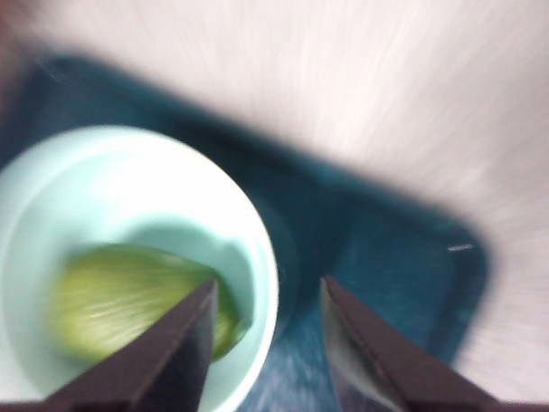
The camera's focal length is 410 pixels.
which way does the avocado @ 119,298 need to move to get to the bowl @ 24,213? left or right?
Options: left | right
left
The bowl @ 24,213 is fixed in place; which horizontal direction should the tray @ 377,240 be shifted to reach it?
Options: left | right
left
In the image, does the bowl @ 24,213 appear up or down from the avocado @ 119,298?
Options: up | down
up
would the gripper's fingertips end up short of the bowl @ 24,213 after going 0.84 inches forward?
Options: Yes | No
Yes
